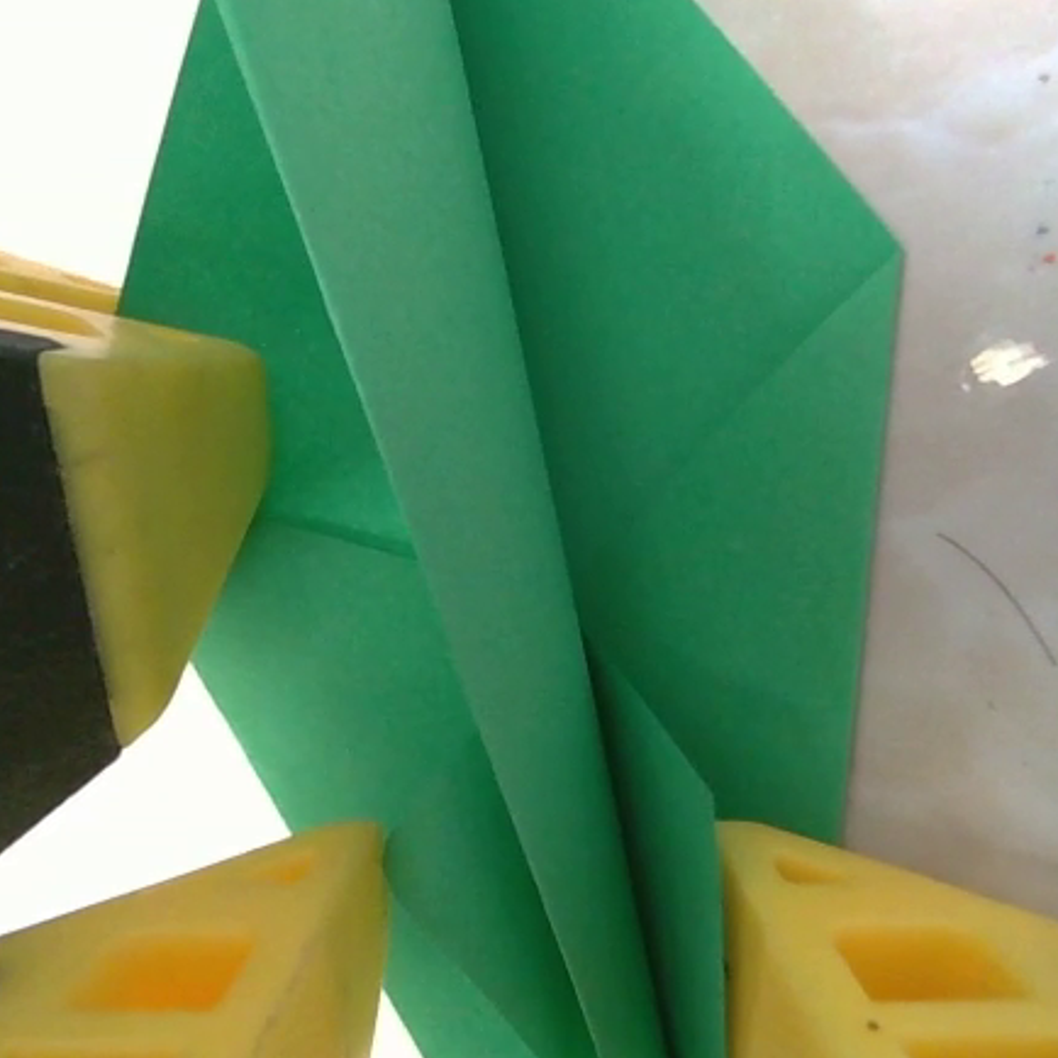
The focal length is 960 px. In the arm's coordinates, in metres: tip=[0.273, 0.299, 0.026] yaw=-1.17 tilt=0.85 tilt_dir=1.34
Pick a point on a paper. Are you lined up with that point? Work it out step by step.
Paper: pixel (564, 298)
Going straight down, the gripper lands at: (586, 850)
Offset right in the image ≈ -0.006 m
Offset up in the image ≈ 0.058 m
Image right, in the arm's axes = (cos(yaw), sin(yaw)) = (cos(-1.17), sin(-1.17)) = (0.390, -0.921)
Image up, in the arm's axes = (-sin(yaw), cos(yaw)) = (0.921, 0.390)
Move = offset right × image right + offset up × image up = -0.006 × (0.390, -0.921) + 0.058 × (0.921, 0.390) = (0.051, 0.028) m
Target = tip + move = (0.273, 0.299) + (0.051, 0.028) = (0.324, 0.327) m
Distance to move = √(0.051² + 0.028²) = 0.058 m
Lined up (within 0.02 m)? 0.058 ≥ 0.02, so no
